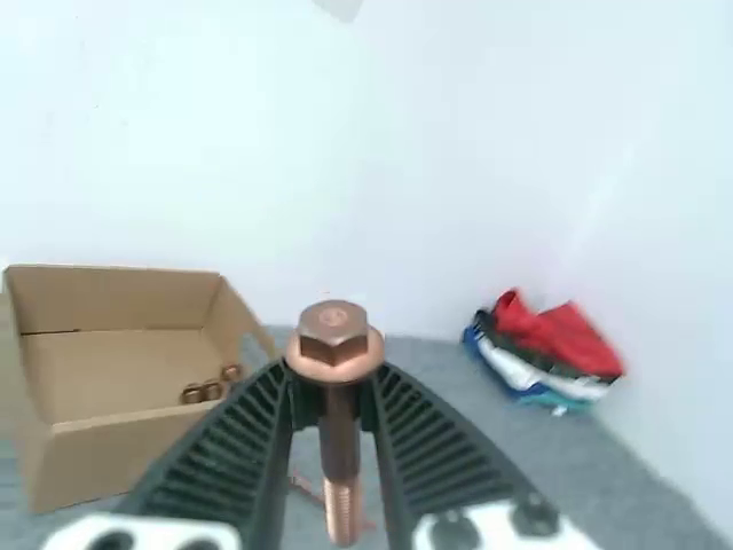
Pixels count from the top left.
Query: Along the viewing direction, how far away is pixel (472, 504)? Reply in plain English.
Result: Measured from the camera, pixel (472, 504) is 79mm away.
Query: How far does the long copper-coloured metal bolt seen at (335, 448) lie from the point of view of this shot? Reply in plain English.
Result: The camera sees the long copper-coloured metal bolt seen at (335, 448) at a depth of 128mm.
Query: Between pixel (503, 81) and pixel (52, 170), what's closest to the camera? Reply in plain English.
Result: Of the two, pixel (503, 81) and pixel (52, 170), the one nearest the camera is pixel (52, 170).
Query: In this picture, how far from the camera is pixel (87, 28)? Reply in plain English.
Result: Pixel (87, 28) lies at roughly 402mm from the camera.
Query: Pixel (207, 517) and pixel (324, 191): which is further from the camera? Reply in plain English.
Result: Ranking pixel (207, 517) and pixel (324, 191) by depth, the farther comes out as pixel (324, 191).
